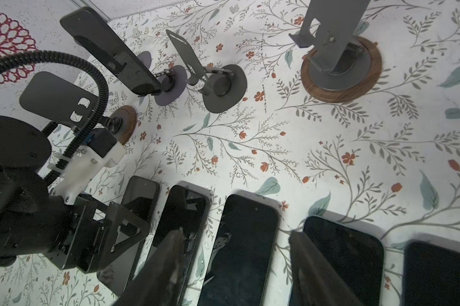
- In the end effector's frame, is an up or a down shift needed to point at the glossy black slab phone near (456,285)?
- down
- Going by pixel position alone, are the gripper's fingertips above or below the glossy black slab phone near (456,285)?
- above
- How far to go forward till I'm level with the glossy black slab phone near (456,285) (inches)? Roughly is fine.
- 1 in
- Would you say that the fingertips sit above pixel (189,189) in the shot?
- no
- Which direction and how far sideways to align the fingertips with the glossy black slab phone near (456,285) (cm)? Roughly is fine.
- 17 cm right
